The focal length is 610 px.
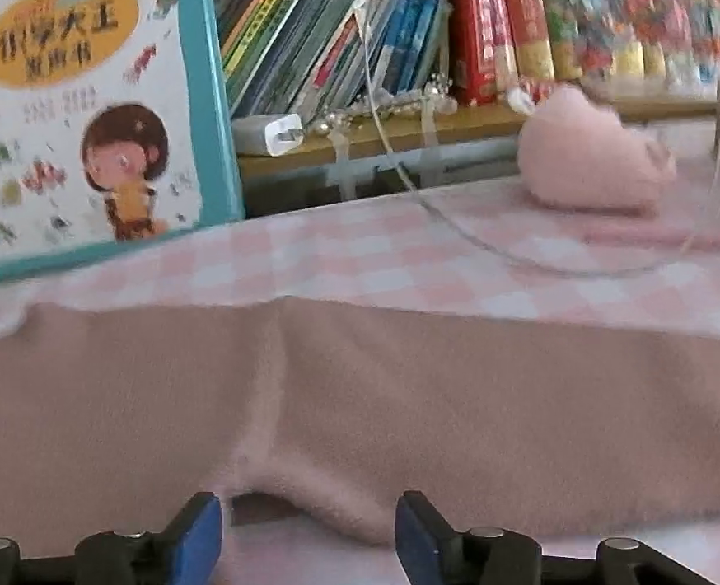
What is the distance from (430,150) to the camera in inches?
19.00

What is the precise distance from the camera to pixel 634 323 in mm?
279

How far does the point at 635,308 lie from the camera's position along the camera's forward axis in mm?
292

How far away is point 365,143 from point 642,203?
217 mm

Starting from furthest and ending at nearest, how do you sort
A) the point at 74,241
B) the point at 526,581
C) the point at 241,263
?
the point at 74,241, the point at 241,263, the point at 526,581

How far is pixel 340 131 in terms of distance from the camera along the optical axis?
495 mm

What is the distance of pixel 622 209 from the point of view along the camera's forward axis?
0.39 m

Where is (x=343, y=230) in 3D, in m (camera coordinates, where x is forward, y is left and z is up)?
(0.420, 0.011, 0.043)

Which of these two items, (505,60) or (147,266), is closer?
(147,266)

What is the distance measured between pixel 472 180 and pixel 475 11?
15.9 centimetres

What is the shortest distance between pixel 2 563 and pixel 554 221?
1.244 ft

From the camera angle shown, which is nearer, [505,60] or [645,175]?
[645,175]

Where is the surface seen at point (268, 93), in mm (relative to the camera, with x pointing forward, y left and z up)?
(518, 77, 176)

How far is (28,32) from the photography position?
0.42m

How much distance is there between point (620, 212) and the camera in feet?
1.29

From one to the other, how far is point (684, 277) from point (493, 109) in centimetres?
25.4

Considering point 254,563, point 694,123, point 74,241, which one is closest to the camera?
point 254,563

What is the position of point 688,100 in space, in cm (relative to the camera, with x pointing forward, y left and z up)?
(50.5, -31.2, 18.7)

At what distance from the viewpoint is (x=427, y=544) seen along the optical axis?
0.318 feet

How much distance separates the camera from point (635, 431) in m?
0.21

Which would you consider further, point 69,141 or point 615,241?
point 69,141

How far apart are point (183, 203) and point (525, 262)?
0.25 meters

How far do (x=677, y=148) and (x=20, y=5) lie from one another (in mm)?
587
